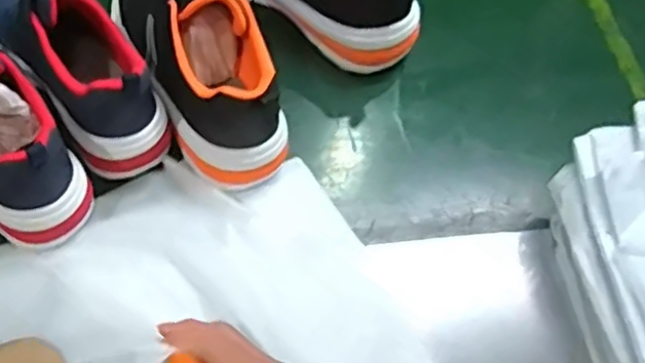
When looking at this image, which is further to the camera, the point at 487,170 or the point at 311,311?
the point at 487,170

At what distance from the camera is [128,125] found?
0.52m

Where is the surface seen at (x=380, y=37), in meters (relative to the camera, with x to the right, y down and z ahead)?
(0.044, -0.124, 0.632)

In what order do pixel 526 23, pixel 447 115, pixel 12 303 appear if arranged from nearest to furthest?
pixel 12 303, pixel 447 115, pixel 526 23

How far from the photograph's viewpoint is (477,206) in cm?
60.7

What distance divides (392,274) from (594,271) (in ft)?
0.42

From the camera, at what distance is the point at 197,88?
0.52 meters

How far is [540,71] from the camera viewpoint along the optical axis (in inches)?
27.58

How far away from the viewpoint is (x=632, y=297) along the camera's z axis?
19.65 inches

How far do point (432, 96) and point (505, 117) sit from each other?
2.52 inches

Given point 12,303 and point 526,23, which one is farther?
point 526,23

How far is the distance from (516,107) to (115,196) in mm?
365

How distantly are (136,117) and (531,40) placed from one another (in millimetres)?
398

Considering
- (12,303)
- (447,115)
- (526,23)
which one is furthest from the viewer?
(526,23)

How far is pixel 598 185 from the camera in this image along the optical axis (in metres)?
0.53

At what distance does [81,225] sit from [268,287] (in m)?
0.16

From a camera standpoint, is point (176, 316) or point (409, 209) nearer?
point (176, 316)

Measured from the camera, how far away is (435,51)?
69.4 centimetres

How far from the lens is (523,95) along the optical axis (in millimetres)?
681

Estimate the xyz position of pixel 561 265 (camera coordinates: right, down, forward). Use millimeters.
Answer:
(169, 63, 560)

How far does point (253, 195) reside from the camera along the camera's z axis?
56.5 cm

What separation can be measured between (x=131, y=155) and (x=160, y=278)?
11.0 centimetres

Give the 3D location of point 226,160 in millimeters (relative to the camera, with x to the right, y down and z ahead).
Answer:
(-79, -17, 555)
